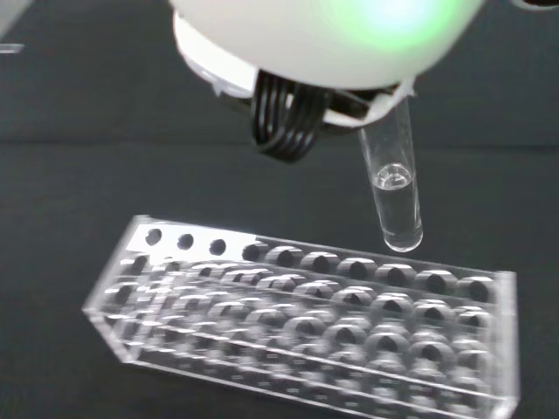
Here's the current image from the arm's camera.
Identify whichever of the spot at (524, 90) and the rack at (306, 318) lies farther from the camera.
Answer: The spot at (524, 90)
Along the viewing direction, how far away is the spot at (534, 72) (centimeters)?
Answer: Roughly 55.1 cm
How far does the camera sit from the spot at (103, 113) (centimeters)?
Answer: Roughly 58.8 cm
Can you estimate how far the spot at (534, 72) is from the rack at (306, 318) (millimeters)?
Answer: Roughly 362 mm
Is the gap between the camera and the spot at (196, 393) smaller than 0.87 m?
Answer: Yep
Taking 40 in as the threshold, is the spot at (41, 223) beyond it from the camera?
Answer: Nope
